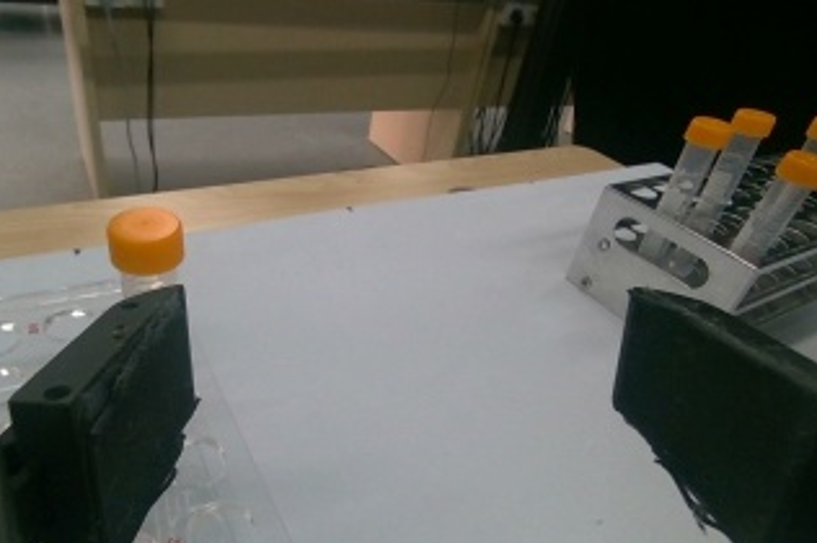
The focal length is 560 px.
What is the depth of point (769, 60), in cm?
99.6
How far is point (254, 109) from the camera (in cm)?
155.2
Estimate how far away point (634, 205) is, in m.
0.347
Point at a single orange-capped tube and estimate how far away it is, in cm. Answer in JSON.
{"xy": [146, 246], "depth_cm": 15.5}
